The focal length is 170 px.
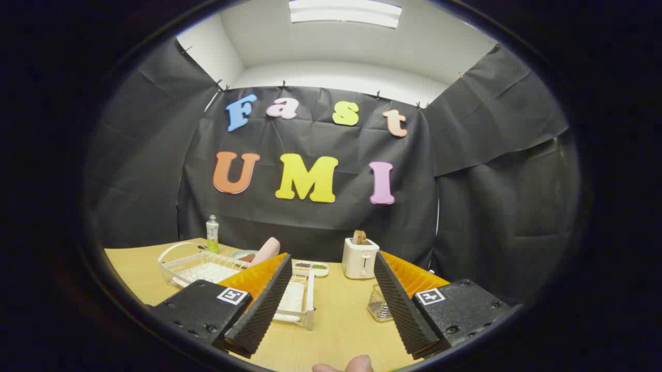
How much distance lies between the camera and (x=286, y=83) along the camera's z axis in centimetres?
105.4

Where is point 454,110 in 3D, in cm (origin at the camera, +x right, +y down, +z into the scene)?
(82.6, -63.2, 79.5)

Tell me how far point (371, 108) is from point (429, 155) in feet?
1.999

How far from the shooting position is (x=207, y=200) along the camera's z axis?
801 mm

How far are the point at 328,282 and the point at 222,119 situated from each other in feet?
4.275

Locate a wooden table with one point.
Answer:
(342, 330)

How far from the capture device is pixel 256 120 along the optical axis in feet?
3.089

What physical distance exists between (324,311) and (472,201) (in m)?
0.900

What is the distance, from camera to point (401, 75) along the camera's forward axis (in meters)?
1.250

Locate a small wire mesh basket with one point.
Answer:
(379,305)

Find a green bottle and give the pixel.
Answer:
(212,234)

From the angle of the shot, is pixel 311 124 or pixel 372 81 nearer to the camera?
pixel 311 124

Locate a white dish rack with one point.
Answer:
(306,305)

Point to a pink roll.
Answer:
(266, 250)

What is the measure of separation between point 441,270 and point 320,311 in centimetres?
85.3

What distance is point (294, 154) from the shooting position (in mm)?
969

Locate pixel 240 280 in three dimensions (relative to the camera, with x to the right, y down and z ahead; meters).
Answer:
(-0.062, 0.068, 0.080)

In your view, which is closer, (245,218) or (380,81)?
(245,218)

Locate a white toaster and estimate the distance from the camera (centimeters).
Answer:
(361, 258), 57.3 centimeters

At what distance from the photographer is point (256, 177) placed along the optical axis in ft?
2.954

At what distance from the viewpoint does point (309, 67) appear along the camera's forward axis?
45.49 inches

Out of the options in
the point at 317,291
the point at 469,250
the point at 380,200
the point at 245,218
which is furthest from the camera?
the point at 380,200

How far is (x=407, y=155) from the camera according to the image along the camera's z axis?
3.460 feet
